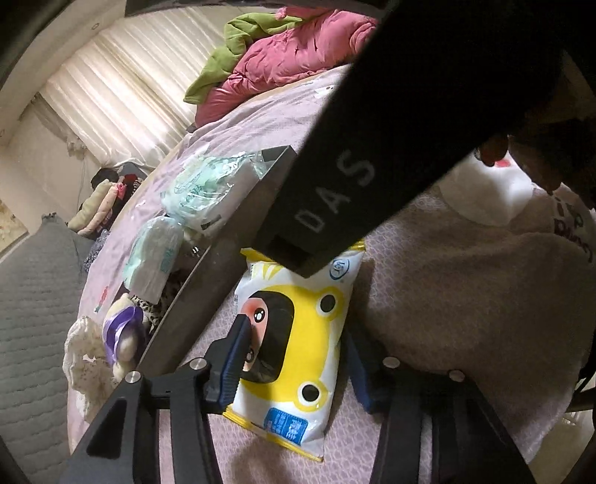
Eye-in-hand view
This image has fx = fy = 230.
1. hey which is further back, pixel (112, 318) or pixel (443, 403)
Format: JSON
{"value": "pixel (112, 318)"}
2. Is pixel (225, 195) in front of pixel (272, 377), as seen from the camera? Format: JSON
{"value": false}
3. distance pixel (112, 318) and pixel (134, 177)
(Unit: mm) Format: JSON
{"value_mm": 2403}
